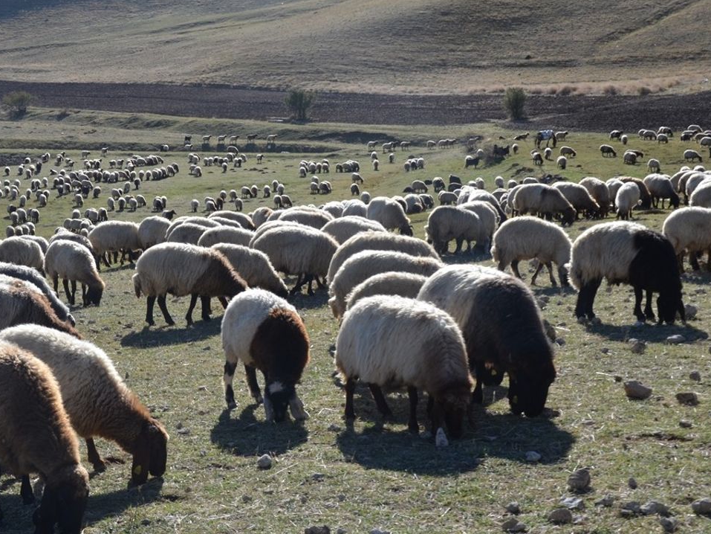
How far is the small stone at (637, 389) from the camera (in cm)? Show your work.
Edge pixels: (623, 390), (652, 390)
Real span ≈ 31.8 cm
Span in pixels = 652 - 623 = 29 px
Focal length ≈ 950 px
Depth = focal length * real span / span in pixels = 950 * 31.8 / 29 = 1041.7 cm
